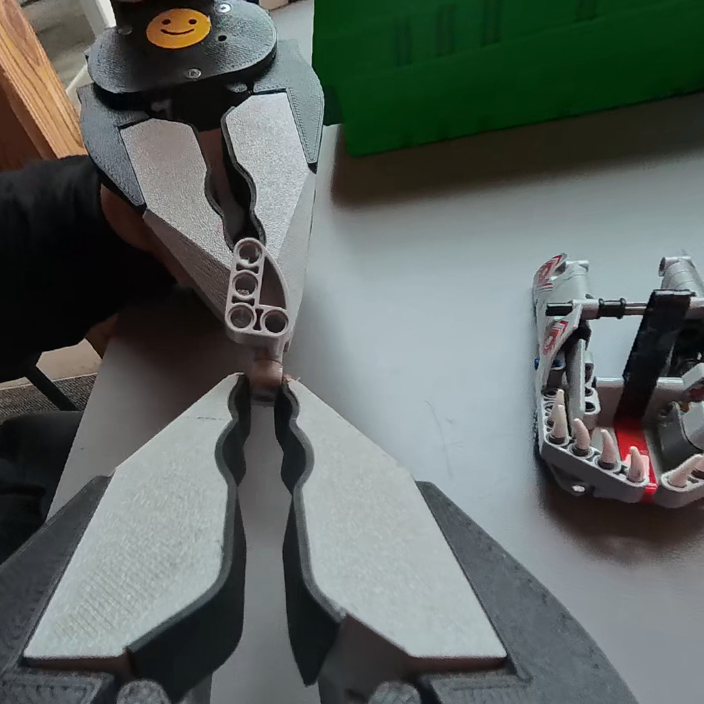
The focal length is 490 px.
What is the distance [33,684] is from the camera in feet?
0.16

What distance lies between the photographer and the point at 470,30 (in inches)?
12.57

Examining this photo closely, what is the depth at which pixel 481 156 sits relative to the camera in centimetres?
34.8

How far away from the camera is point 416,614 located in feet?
0.22

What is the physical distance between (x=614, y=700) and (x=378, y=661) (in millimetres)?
28

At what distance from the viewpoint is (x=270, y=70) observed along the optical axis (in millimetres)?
206

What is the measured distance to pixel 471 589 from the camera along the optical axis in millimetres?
73

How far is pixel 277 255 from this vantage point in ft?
0.51

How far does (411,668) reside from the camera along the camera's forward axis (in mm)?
60

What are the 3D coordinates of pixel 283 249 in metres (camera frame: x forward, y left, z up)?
(0.159, 0.024, 0.030)

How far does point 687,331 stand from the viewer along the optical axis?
19.6 cm

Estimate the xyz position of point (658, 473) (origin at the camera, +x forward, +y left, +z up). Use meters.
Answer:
(0.171, -0.094, -0.042)

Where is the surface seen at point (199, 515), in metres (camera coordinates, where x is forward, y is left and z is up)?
(0.079, 0.027, -0.029)

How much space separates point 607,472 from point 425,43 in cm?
26.7
